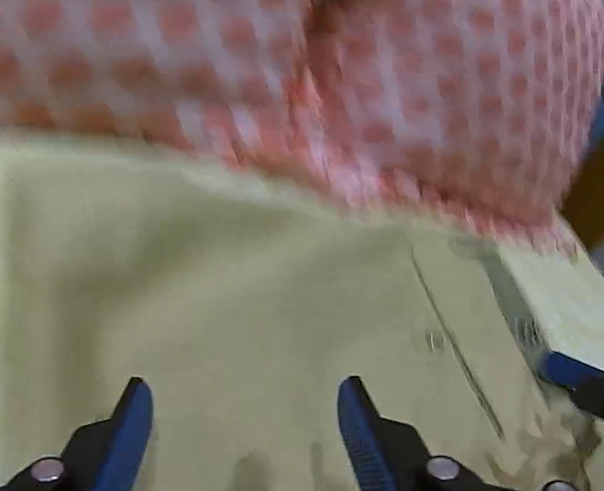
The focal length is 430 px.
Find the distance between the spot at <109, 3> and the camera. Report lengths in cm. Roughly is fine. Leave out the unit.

21

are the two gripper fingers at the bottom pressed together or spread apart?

they're spread apart, with a gap between them.

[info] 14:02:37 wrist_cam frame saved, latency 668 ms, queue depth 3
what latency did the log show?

668 ms

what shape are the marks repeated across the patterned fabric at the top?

roundish dots

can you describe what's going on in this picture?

a gripper with dark and blue fingers is reaching in from the bottom over a pale yellowish-green piece of fabric. behind it there's a puffy pink and white patterned fabric with a frilly edge, and the whole view is a bit blurry.

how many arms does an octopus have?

eight arms

